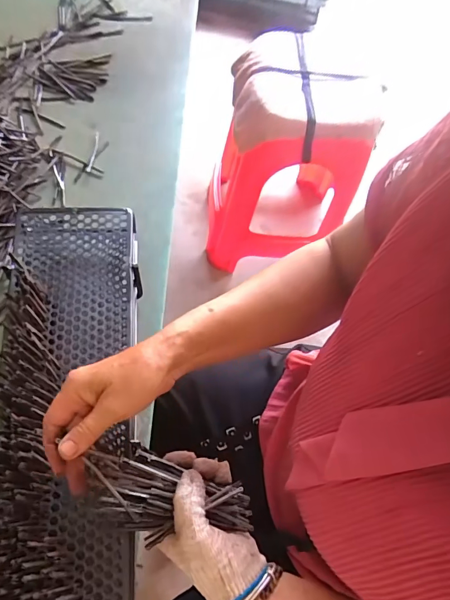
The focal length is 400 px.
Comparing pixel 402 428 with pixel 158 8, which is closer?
pixel 402 428

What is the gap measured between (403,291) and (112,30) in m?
0.844

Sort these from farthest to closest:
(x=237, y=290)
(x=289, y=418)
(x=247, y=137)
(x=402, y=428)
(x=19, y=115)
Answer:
(x=247, y=137) → (x=19, y=115) → (x=289, y=418) → (x=237, y=290) → (x=402, y=428)

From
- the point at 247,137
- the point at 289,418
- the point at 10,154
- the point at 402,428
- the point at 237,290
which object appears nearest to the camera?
the point at 402,428

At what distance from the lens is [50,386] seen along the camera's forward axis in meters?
0.389

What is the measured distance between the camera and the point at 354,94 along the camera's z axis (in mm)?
1161

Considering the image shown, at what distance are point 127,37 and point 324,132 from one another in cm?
45.5

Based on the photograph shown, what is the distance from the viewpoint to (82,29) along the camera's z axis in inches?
33.94

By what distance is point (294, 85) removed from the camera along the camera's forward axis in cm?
108.3

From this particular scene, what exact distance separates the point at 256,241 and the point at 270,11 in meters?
1.415

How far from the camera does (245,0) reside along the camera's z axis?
212.2cm

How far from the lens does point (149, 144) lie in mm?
739

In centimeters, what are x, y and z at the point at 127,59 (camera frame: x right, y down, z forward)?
(-18.9, -42.4, 84.0)

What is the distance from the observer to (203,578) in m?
0.280

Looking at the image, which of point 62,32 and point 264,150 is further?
point 264,150

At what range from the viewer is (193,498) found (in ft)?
0.985

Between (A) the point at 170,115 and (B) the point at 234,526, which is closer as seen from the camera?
(B) the point at 234,526

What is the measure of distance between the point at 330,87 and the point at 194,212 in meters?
0.539

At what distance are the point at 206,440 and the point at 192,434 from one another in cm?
4.0

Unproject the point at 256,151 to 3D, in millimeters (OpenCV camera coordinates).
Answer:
(63, -329, 1077)

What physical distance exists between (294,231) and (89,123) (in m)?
0.969

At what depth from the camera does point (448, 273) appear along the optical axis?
26.1 cm

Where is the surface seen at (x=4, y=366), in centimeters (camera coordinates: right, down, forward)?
(-21.7, 6.7, 36.6)
